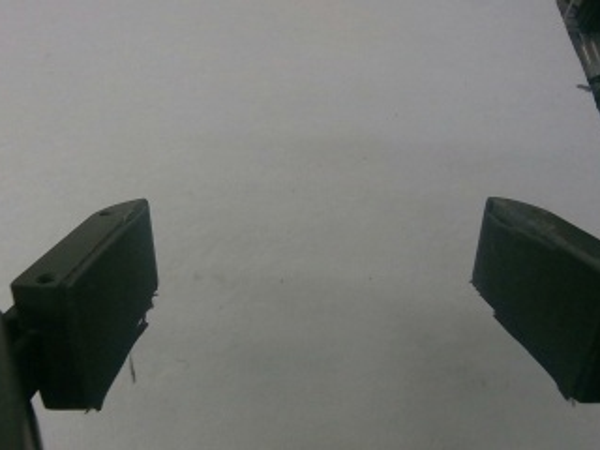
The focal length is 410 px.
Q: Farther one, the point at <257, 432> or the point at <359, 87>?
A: The point at <359, 87>
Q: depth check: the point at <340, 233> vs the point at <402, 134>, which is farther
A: The point at <402, 134>
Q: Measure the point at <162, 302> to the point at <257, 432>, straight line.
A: ~1.9 inches
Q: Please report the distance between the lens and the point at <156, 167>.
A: ~6.0 inches
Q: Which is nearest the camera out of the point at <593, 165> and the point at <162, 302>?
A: The point at <162, 302>
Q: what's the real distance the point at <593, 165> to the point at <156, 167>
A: ~6.3 inches
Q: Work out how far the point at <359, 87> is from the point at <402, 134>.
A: ~1.2 inches
